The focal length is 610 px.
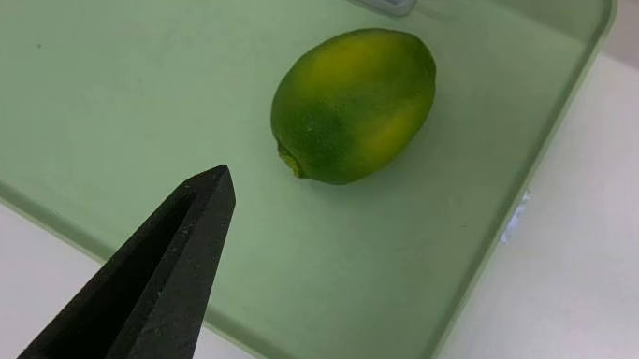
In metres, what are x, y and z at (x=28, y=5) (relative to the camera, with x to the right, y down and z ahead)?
(-0.172, -0.104, 0.400)

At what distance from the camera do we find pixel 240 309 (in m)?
0.329

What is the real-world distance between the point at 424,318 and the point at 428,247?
3.7 cm

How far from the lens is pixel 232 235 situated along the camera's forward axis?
339 millimetres

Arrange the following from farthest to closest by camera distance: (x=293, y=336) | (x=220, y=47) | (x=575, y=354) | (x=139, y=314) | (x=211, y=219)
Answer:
(x=220, y=47) > (x=293, y=336) > (x=575, y=354) > (x=211, y=219) > (x=139, y=314)

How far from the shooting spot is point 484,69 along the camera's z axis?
0.324m

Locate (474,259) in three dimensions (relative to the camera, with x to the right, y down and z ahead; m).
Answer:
(0.080, 0.041, 0.305)

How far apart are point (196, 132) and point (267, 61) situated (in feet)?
0.185

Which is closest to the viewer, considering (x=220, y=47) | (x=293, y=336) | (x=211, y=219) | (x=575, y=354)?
(x=211, y=219)

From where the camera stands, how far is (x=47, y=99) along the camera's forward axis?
1.259 feet

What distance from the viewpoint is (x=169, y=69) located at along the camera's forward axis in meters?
0.369

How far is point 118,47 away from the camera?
379 millimetres

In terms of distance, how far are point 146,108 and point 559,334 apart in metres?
0.259

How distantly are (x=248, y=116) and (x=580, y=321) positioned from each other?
21.0 cm

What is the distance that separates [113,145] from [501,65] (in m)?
0.223

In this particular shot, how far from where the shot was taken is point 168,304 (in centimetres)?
9.0

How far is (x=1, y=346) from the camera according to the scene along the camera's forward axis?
0.360m

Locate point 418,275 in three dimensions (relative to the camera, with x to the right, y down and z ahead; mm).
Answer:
(52, 50, 310)

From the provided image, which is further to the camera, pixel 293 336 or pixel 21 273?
pixel 21 273

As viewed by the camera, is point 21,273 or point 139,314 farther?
point 21,273

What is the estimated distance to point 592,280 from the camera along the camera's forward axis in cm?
28.9

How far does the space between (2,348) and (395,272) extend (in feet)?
0.731

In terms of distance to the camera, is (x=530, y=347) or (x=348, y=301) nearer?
(x=530, y=347)
